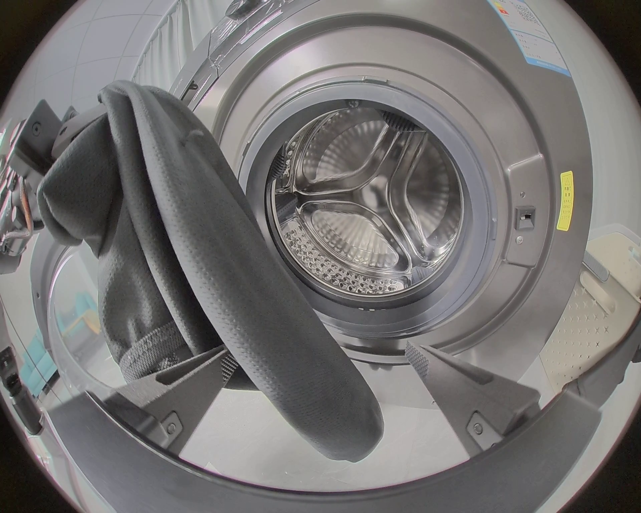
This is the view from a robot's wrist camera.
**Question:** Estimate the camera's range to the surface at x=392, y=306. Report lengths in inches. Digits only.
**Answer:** 10.7

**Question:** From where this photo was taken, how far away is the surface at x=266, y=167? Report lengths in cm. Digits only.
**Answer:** 23.2

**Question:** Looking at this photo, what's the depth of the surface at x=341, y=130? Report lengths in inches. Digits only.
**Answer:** 15.7

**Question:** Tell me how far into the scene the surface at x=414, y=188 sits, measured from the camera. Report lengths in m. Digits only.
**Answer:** 0.381

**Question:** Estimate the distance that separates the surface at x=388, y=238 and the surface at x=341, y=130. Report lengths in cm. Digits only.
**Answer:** 32.7

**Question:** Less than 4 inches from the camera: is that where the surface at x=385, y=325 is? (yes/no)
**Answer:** no

